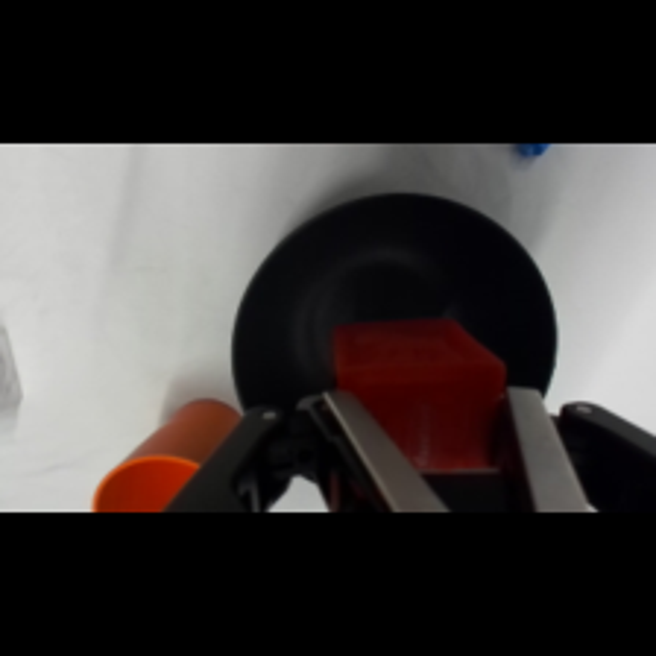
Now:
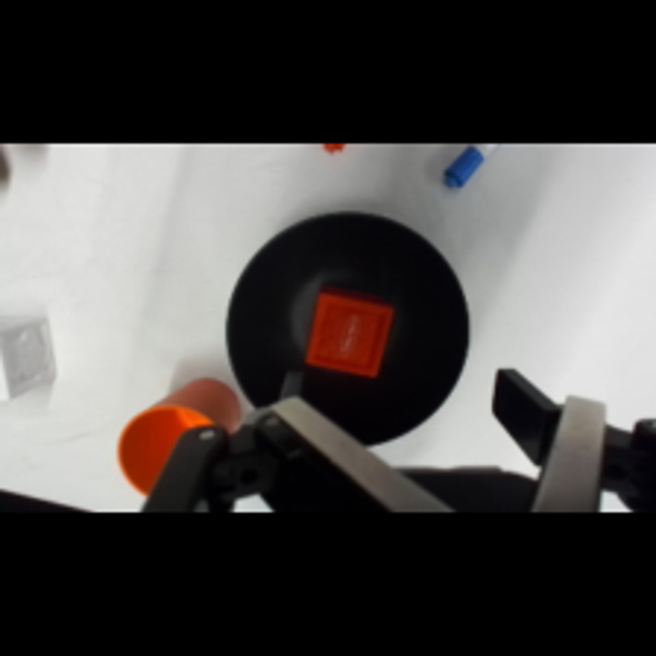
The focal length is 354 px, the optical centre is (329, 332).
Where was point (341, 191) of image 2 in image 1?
[379, 161]
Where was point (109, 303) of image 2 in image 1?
[82, 309]
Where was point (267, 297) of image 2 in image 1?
[285, 303]
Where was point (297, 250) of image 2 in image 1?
[324, 241]
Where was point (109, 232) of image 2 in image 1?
[76, 218]
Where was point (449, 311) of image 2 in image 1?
[526, 323]
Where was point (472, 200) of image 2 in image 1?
[550, 172]
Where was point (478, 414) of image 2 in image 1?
hidden
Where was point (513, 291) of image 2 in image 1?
[593, 290]
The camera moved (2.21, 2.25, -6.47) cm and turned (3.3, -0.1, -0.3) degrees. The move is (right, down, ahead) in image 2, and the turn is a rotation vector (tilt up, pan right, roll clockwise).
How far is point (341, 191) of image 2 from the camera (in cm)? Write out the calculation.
Same point in image 1: (379, 161)
Lens distortion: small
Without the rotation = (379, 161) rotated by (-3.3, 0.1, 0.3) degrees = (379, 186)
Parallax in x = 379 - 341 = 38 px
Pixels from centre = 379 - 329 = 50 px
Depth = (focal length · move right - pixels from centre · move ahead) / parallax = (354 · 2.21 - 50 · (-6.47)) / 38 = (782.34 - (-323.5)) / 38 = 1105.84 / 38 = 29.1 cm
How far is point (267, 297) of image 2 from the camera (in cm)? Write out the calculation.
Same point in image 1: (285, 303)
Lens distortion: small
Without the rotation = (285, 303) rotated by (-3.3, 0.1, 0.3) degrees = (286, 323)
Parallax in y = 323 - 297 = 26 px
Pixels from centre = 323 - 332 = -9 px
Depth = (focal length · move down - pixels from centre · move ahead) / parallax = (354 · 2.25 - (-9) · (-6.47)) / 26 = (796.5 - 58.23) / 26 = 738.27 / 26 = 28.4 cm
